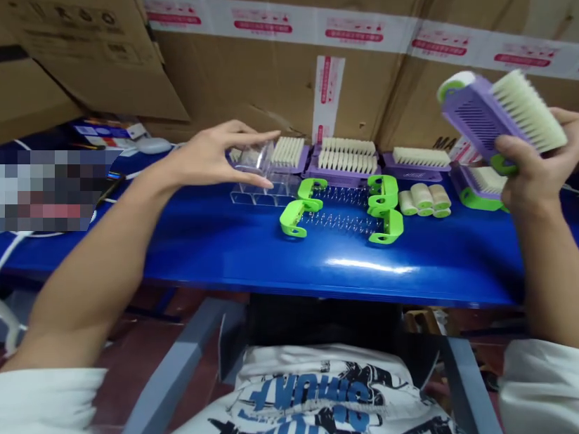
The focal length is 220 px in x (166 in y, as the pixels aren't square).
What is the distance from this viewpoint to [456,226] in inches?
13.76

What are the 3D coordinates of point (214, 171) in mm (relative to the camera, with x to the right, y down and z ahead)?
(-86, -69, 280)

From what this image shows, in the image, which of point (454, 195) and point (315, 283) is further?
point (454, 195)

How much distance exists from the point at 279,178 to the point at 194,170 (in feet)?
0.555

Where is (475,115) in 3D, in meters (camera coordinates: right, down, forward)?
(0.196, -0.142, 0.220)

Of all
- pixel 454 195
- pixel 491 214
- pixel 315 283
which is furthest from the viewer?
pixel 454 195

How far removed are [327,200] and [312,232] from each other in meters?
0.094

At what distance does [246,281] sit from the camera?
299 millimetres

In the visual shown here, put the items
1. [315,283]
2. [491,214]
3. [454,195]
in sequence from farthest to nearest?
[454,195], [491,214], [315,283]

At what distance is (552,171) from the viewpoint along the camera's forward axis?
20.2 cm

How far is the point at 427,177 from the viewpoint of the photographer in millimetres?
445

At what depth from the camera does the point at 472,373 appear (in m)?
0.313

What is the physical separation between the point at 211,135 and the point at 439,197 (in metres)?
0.350

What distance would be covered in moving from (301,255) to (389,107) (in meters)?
0.395

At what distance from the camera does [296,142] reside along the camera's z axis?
0.469 meters

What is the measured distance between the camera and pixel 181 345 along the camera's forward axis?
1.269 feet

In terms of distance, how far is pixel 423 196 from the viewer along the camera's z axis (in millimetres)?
350

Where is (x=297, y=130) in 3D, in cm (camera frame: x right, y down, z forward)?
(2.2, -24.1, 49.1)

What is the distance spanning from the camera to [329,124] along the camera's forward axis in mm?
468

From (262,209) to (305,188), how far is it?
0.292 feet

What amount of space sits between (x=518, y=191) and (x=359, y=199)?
21.2 cm

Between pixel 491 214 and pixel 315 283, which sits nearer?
pixel 315 283
